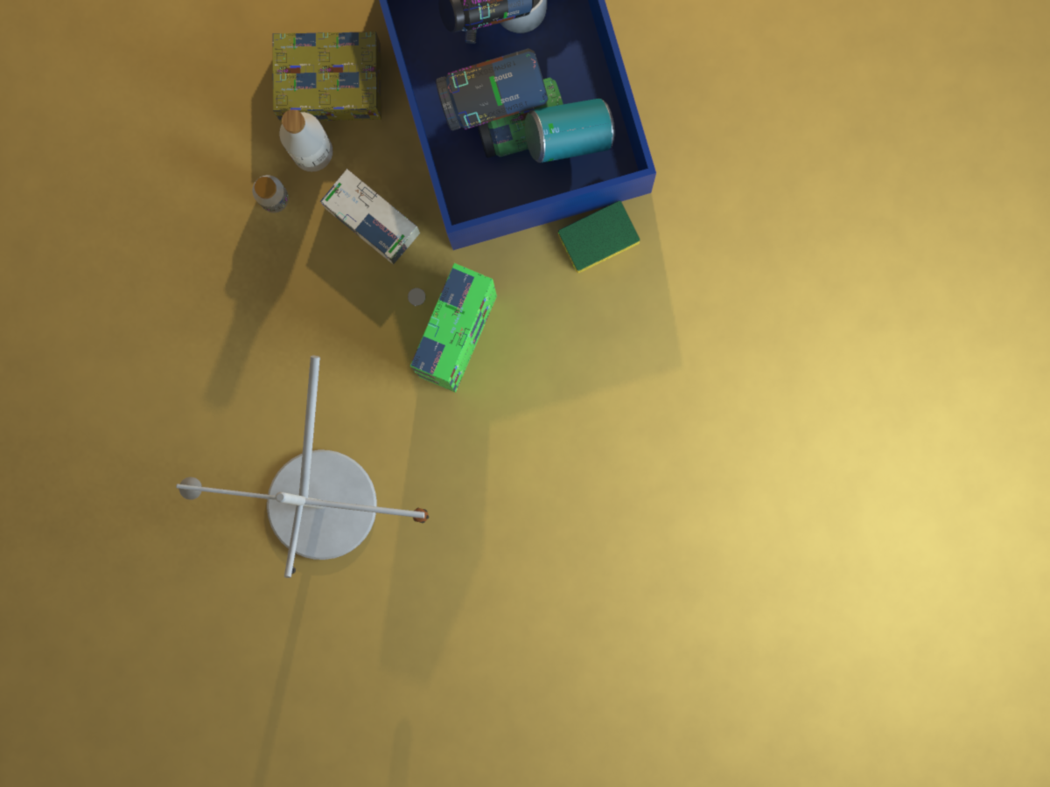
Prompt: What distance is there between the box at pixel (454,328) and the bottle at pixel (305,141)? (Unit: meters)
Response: About 0.34 m.

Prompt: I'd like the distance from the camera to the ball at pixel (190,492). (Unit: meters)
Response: About 2.88 m.

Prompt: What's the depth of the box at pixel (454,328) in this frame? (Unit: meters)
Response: About 2.96 m.

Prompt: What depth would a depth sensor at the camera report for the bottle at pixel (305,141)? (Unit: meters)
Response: About 3.02 m.

